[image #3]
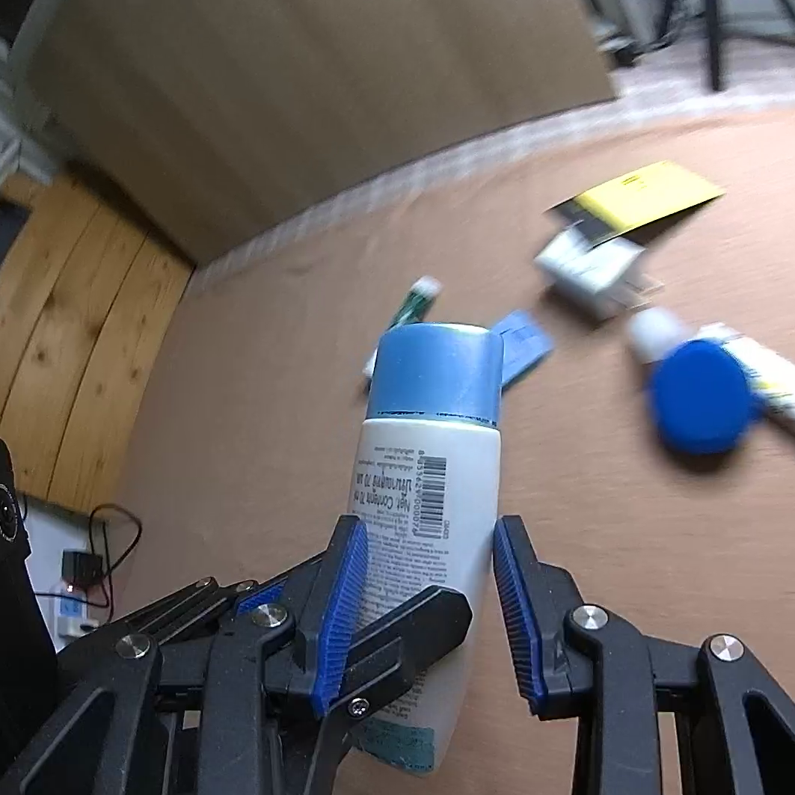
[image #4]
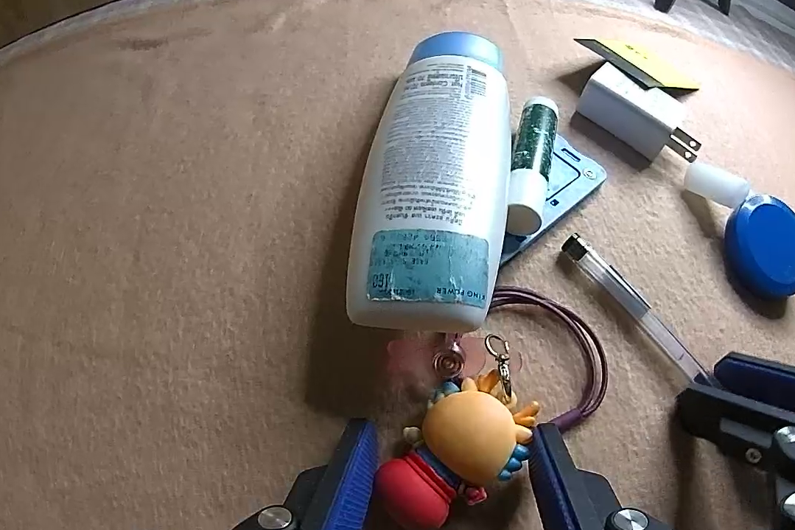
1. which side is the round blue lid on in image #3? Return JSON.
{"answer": "right"}
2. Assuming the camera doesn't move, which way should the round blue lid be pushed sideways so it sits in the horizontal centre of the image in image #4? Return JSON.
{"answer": "left"}
